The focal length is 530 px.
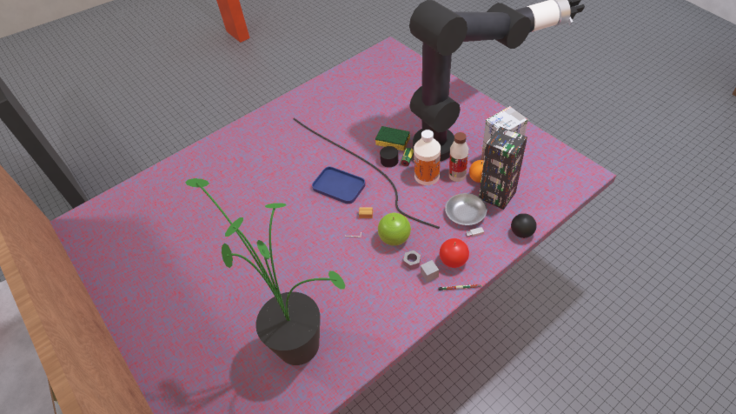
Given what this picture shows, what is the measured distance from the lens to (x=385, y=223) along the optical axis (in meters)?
1.293

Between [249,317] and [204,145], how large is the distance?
0.632 m

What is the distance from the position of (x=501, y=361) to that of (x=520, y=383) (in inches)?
3.54

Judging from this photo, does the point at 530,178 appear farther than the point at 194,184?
Yes

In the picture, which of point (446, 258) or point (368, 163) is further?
point (368, 163)

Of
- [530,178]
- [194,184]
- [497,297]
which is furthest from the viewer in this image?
[497,297]

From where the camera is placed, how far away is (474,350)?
5.851 feet

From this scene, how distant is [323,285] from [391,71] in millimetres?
841

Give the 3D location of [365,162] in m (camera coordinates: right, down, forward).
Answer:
(-0.007, -0.128, 1.525)

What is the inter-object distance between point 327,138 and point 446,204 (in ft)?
1.438

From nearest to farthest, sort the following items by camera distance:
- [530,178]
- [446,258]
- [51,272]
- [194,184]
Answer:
[194,184] → [51,272] → [446,258] → [530,178]

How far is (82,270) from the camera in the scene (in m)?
1.363

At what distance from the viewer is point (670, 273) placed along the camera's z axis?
190.6 cm

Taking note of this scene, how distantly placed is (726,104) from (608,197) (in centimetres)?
84.9

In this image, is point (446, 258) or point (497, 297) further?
point (497, 297)

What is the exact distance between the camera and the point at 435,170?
1.417 metres

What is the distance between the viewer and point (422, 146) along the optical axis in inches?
53.80

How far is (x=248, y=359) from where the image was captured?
1173 millimetres

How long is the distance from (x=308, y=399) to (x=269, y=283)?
0.293m

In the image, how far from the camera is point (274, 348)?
1055 mm

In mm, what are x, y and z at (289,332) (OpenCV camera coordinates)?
(-158, 254, 1074)

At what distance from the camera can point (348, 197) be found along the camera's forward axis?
1.444 m

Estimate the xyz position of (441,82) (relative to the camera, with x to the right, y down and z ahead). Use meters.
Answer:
(0.184, -0.310, 1.323)
